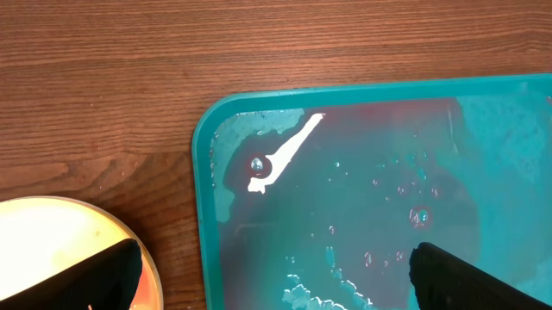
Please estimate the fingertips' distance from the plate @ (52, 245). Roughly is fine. 0.23 metres, roughly.
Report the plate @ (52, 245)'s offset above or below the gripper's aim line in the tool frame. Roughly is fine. It's 0.09 metres down in the gripper's frame.
